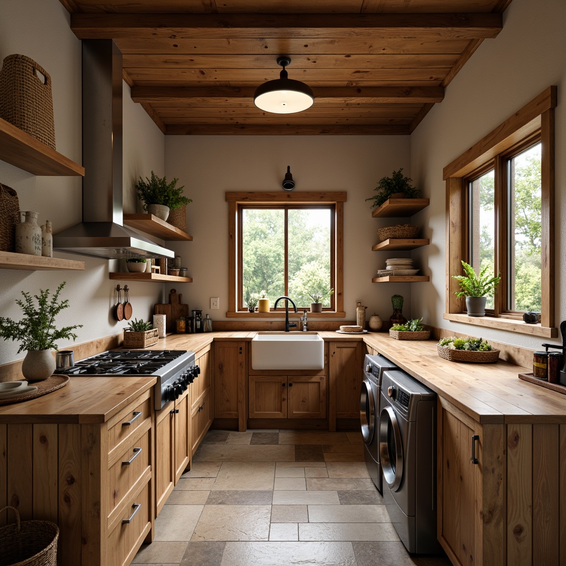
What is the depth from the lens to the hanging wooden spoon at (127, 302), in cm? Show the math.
Opposite edges: (127, 285), (127, 320)
True size across the view: about 27.5 cm
Size in pixels = 320 - 285 = 35 px
Focal length: about 410 px
Distance from the camera = focal length * true size / size in pixels = 410 * 27.5 / 35 = 322.1 cm
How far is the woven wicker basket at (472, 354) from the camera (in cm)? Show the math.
Opposite edges: (437, 352), (499, 357)
True size across the view: about 35.3 cm
Size in pixels = sqrt((499 - 437)^2 + (357 - 352)^2) = 62 px
Distance from the camera = focal length * true size / size in pixels = 410 * 35.3 / 62 = 233.4 cm
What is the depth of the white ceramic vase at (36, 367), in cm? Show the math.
Opposite edges: (21, 365), (55, 365)
True size across the view: about 15.2 cm
Size in pixels = 55 - 21 = 34 px
Distance from the camera = focal length * true size / size in pixels = 410 * 15.2 / 34 = 183.3 cm
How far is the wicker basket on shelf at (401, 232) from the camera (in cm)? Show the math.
Opposite edges: (377, 234), (419, 230)
True size across the view: about 38.9 cm
Size in pixels = sqrt((419 - 377)^2 + (234 - 230)^2) = 42 px
Distance from the camera = focal length * true size / size in pixels = 410 * 38.9 / 42 = 379.7 cm
